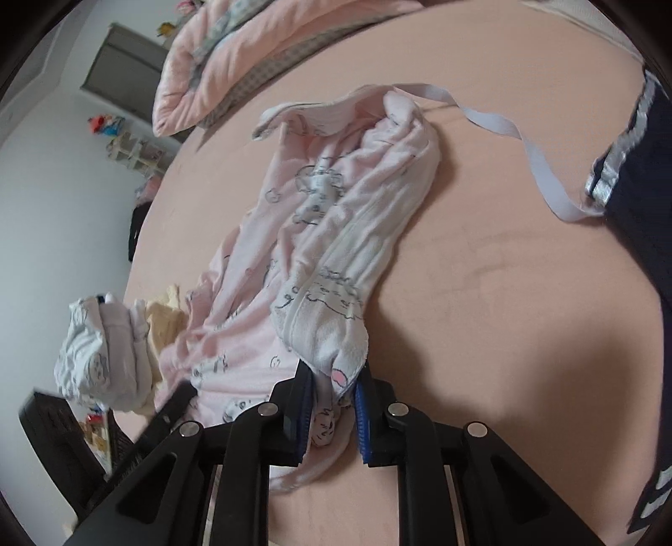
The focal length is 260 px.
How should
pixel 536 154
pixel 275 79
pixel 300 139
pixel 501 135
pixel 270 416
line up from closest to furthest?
pixel 270 416 → pixel 536 154 → pixel 501 135 → pixel 300 139 → pixel 275 79

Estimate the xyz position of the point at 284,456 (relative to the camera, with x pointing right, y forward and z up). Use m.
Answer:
(-0.015, 0.065, -0.049)

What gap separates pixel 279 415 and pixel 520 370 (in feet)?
0.361

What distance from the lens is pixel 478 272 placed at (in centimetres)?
12.7

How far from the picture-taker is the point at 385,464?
0.215 ft

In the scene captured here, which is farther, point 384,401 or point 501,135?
point 501,135

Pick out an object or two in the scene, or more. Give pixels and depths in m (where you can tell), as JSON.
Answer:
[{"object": "navy striped garment", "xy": [639, 176]}, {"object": "loose white elastic strap", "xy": [520, 139], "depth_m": 0.125}]

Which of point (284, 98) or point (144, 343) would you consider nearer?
point (144, 343)

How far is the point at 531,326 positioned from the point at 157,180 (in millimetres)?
2540

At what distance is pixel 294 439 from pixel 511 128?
0.225m

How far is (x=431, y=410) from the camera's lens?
12.1 centimetres

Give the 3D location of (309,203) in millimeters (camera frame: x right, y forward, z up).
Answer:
(-18, 176, 62)

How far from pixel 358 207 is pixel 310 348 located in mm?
91

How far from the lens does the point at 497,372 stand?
0.106 meters

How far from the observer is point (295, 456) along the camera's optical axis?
0.216ft

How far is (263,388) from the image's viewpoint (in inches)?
5.39

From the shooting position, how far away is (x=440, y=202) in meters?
0.153

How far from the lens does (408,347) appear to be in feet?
0.459
